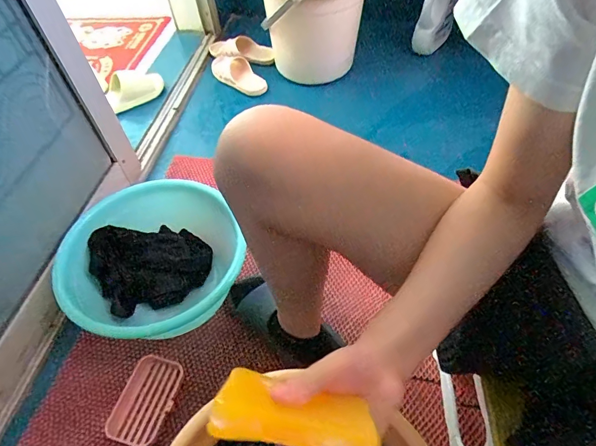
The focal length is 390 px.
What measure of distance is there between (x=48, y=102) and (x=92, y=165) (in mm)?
169

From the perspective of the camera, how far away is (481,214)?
351mm

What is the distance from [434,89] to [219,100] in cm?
67.4

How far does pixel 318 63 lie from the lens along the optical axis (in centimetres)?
109.0

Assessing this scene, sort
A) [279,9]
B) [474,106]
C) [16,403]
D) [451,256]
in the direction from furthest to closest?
[474,106] → [279,9] → [16,403] → [451,256]

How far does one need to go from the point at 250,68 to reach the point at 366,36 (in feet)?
1.117

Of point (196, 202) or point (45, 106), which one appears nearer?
point (45, 106)

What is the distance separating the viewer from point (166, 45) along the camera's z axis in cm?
120.3

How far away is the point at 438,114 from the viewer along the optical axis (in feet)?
4.164

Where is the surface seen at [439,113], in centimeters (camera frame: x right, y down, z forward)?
(45.9, -35.8, 126.9)

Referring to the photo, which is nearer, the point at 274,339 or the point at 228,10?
the point at 274,339

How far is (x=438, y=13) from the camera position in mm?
1094

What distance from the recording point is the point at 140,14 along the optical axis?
1.256 meters

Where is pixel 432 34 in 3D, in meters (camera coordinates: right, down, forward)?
(0.388, -0.544, 1.126)

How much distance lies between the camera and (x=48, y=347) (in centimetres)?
67.6

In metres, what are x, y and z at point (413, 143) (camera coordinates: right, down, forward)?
(0.382, -0.262, 1.290)

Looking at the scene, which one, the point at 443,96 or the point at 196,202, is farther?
the point at 443,96

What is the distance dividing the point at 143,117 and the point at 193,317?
2.163 ft

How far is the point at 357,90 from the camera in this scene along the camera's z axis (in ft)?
3.985

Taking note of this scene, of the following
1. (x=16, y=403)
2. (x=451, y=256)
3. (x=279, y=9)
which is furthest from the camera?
(x=279, y=9)

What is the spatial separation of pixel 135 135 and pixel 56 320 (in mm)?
505

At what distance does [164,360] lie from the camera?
0.667 metres

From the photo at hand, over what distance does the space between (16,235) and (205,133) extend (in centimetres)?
54.5
